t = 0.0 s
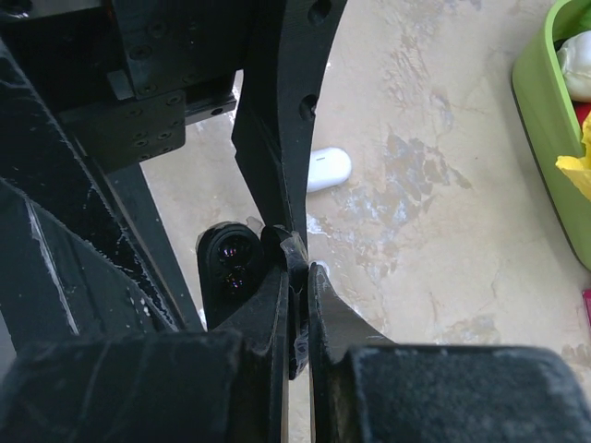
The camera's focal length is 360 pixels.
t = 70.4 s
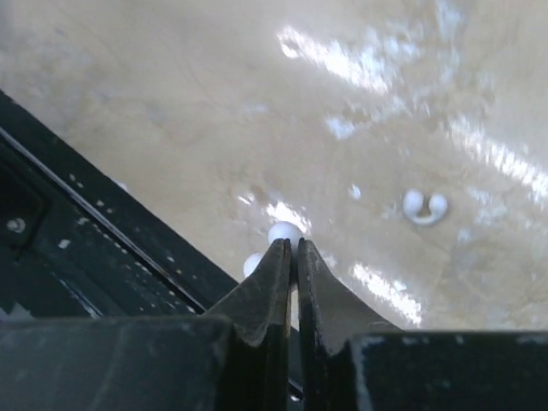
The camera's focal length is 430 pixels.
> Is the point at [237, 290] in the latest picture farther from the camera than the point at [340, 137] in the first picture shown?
no
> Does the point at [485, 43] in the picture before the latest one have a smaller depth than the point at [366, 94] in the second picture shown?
no
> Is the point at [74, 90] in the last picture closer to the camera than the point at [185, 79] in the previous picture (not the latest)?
no
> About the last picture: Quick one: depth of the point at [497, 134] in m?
~0.26 metres
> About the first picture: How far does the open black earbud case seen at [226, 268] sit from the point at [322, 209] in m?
~0.25 metres
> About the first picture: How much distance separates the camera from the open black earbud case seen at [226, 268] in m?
~0.14 metres
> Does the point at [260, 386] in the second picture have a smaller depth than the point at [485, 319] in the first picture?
yes
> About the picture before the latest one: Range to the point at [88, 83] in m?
~0.11 metres
